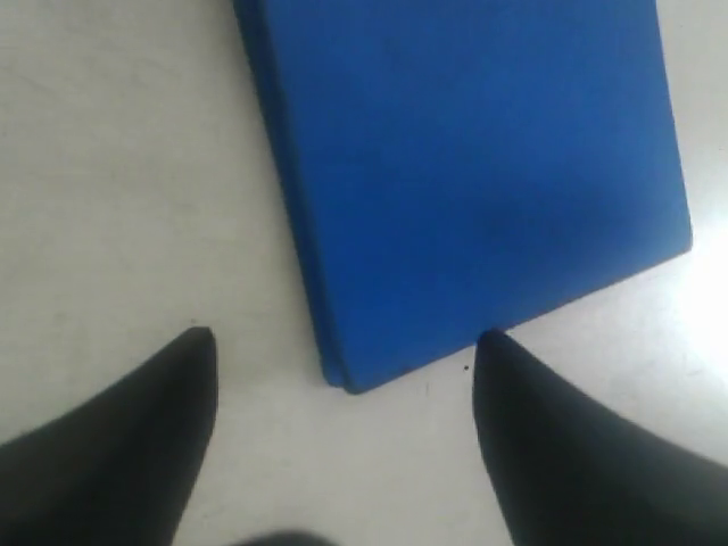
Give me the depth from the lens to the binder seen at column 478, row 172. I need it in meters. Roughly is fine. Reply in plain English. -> The distance between the lens and the binder seen at column 478, row 172 is 0.20 meters.
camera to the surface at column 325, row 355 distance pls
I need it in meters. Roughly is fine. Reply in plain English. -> The surface at column 325, row 355 has a depth from the camera of 0.18 meters.
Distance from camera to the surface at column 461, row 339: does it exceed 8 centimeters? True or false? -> True
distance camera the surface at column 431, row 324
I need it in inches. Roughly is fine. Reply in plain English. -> The estimated depth of the surface at column 431, row 324 from the camera is 7 inches.
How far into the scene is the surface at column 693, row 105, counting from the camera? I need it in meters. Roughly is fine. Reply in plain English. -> The range from the camera to the surface at column 693, row 105 is 0.30 meters.
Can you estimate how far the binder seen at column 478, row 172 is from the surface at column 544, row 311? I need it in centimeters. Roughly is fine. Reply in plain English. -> The segment joining the surface at column 544, row 311 and the binder seen at column 478, row 172 has a length of 6 centimeters.
